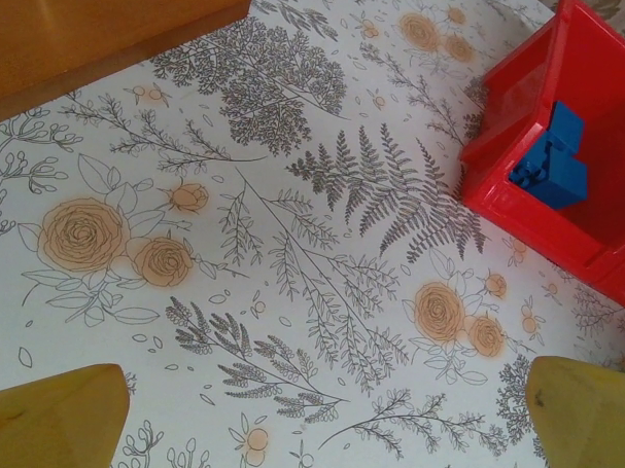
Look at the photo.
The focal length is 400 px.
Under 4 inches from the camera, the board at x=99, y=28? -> no
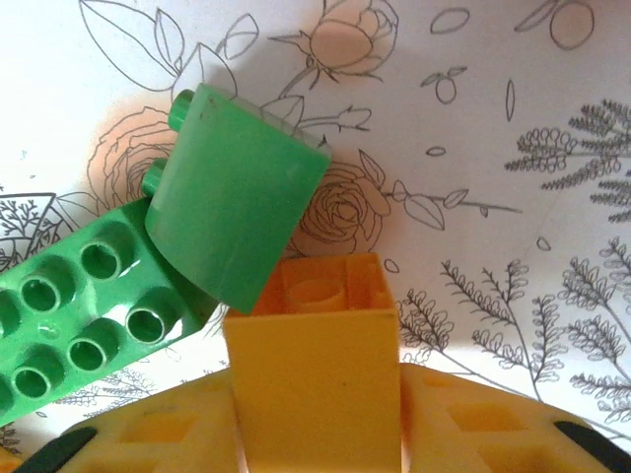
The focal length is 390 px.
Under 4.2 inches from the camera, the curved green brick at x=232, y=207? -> yes
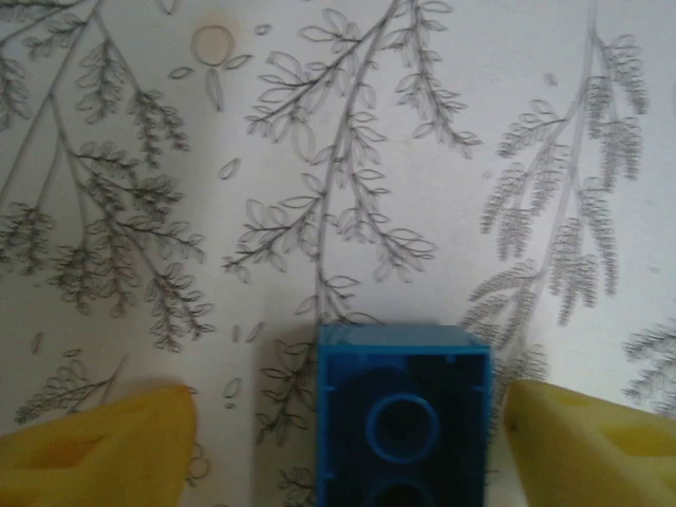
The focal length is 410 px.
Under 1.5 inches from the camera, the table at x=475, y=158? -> no
